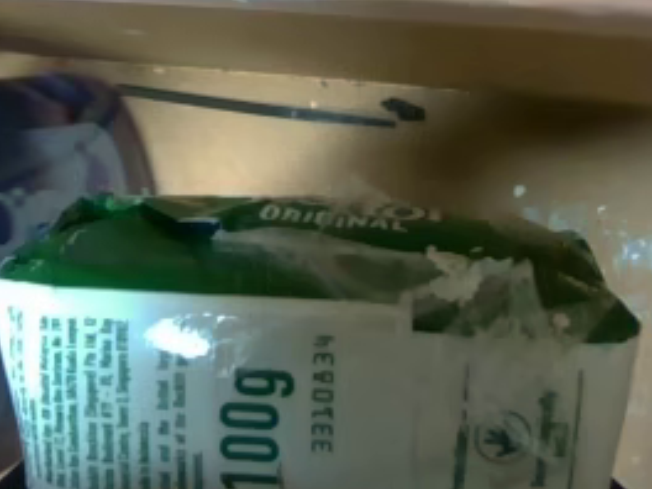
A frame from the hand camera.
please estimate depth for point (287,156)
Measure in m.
around 0.184 metres
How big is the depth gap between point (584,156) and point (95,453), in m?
around 0.101 metres
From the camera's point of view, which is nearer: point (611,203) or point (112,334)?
point (112,334)
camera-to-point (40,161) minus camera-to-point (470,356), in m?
around 0.086 metres
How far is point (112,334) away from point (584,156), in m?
around 0.129 metres
